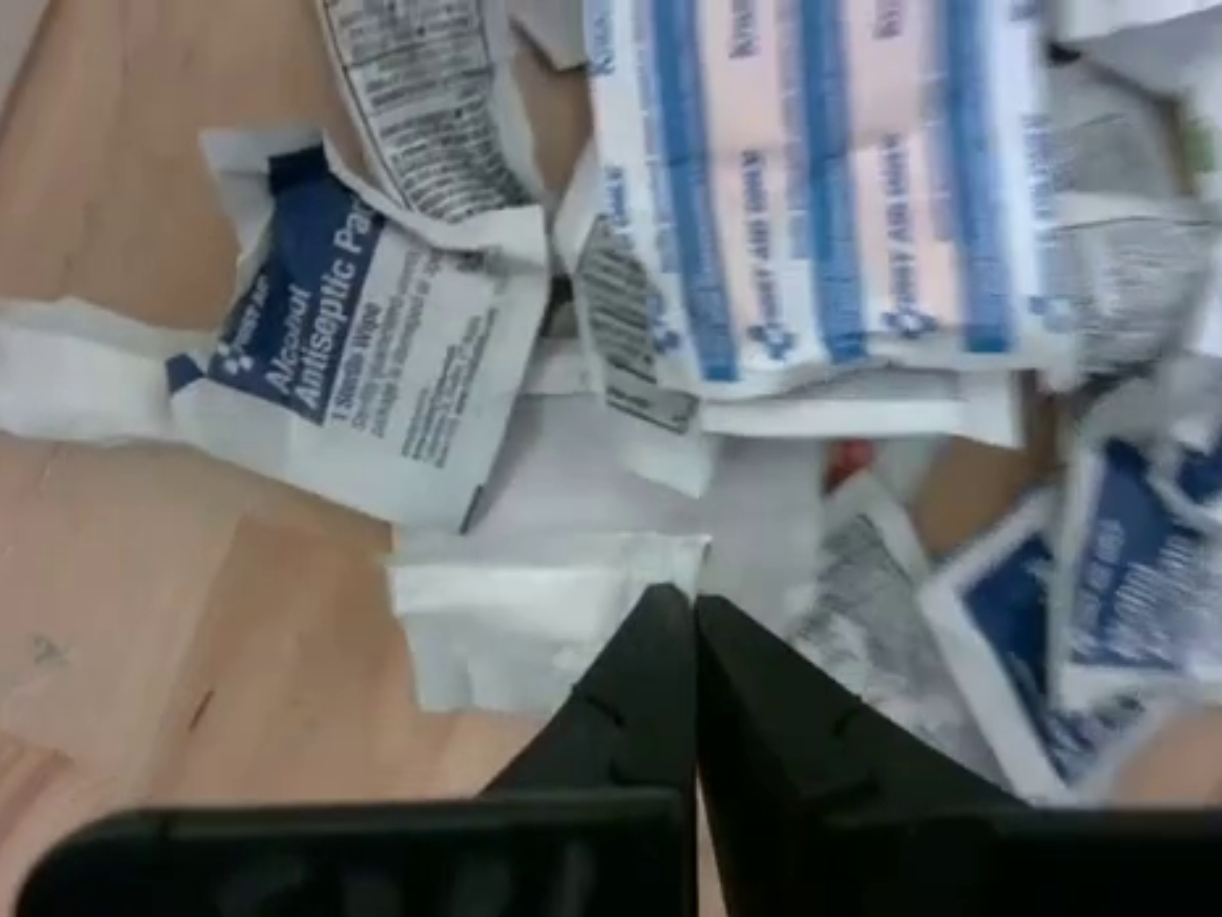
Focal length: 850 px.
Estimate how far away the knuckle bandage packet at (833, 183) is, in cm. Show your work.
Real size ≈ 5.6 cm
Edge pixels: (605, 205), (1044, 164)
Size in pixels = sqrt((1044 - 605)^2 + (205 - 164)^2) = 441 px
Distance = focal length * real size / size in pixels = 850 * 5.6 / 441 = 10.8 cm
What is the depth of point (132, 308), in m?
0.122
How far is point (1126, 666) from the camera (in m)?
0.127
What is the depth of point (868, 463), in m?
0.130
